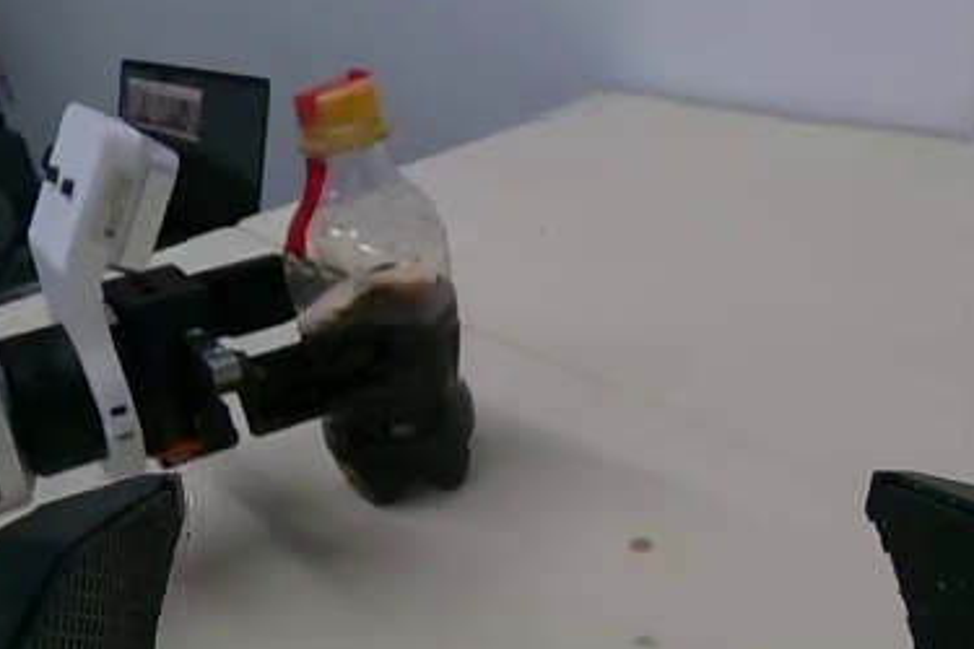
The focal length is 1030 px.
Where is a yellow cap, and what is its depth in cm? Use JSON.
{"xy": [341, 120], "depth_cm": 34.6}
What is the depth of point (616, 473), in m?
0.413
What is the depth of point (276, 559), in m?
0.393
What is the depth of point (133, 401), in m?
0.335
